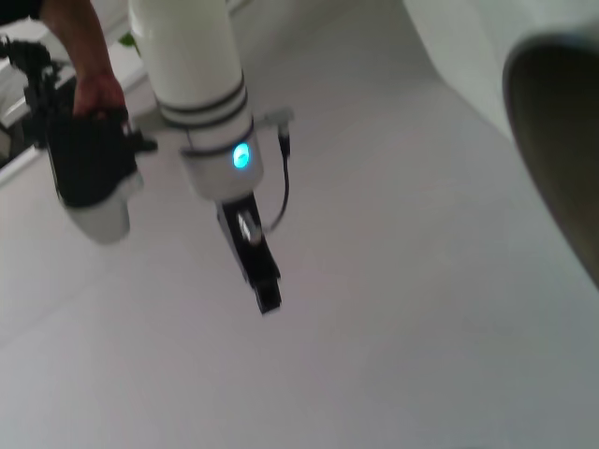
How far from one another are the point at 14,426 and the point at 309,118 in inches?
22.34

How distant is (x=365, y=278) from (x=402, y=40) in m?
0.406

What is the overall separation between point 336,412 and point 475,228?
248 mm

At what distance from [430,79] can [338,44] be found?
0.198 metres

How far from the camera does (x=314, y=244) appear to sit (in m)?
0.701

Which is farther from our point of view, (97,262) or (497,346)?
(97,262)

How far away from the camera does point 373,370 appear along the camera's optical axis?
0.577 m

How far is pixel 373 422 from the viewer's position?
54.5cm

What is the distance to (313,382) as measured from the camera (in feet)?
1.951

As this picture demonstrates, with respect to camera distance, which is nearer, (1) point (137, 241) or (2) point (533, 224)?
(2) point (533, 224)

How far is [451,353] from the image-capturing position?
558 mm

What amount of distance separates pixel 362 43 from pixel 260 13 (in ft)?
0.881

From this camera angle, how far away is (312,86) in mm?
883

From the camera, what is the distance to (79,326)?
77.7cm

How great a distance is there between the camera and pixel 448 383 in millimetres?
541

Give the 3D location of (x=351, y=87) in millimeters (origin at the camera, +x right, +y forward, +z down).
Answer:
(86, 844, -207)

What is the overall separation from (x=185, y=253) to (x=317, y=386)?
28.5 cm

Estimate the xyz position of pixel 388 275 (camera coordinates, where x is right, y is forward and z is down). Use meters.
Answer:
(0.107, 0.636, 0.054)

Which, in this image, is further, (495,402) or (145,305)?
(145,305)

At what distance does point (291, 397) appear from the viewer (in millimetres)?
593

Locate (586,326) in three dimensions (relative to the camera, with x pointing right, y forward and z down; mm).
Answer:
(265, 522, 91)
